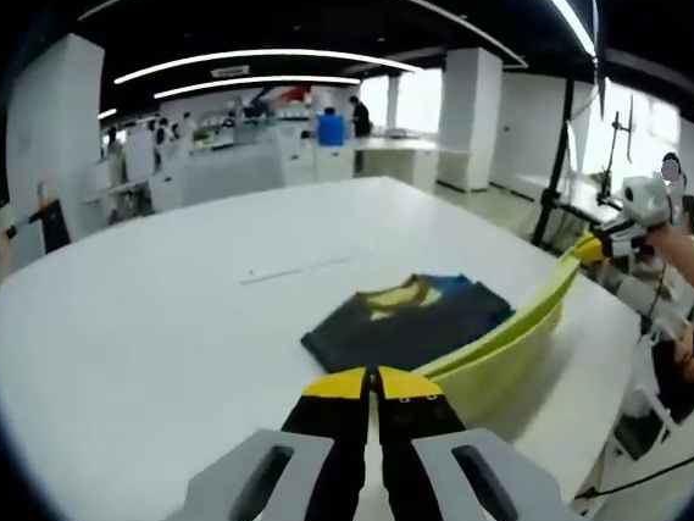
Report the depth value at the surface at [338, 305]. -> 0.41m
What's the length of the vector from the surface at [426, 360] to the surface at [270, 53]? -> 5.34m
How far from the camera would you say the surface at [261, 380] is? -> 0.29m
From where this photo was taken, how far away is the surface at [350, 131]? -> 3.54m
In terms of distance from the camera, by what margin does the surface at [270, 53] exceed the surface at [426, 360]? -> 3.21m
Give me the depth of the surface at [216, 143]. -> 3.92m
what depth is the surface at [448, 189] at -> 3.90m
